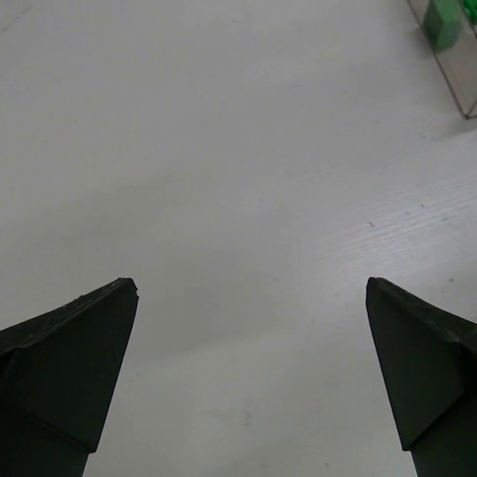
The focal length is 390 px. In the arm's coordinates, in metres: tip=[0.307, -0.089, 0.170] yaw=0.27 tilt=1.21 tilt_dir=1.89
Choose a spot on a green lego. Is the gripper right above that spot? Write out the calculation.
Green lego: pixel (442, 19)
Where the gripper would land: (283, 329)
Gap right in the image ≈ 0.143 m
Gap up in the image ≈ 0.246 m
Image right, in the arm's axes = (cos(yaw), sin(yaw)) = (cos(0.27), sin(0.27)) = (0.964, 0.267)
Image up, in the arm's axes = (-sin(yaw), cos(yaw)) = (-0.267, 0.964)
Move = gap right × image right + gap up × image up = 0.143 × (0.964, 0.267) + 0.246 × (-0.267, 0.964) = (0.072, 0.275) m
New position = tip + move = (0.307, -0.089) + (0.072, 0.275) = (0.379, 0.186) m
Length of the move = √(0.072² + 0.275²) = 0.284 m
Lined up (within 0.02 m)? 0.284 ≥ 0.02, so no
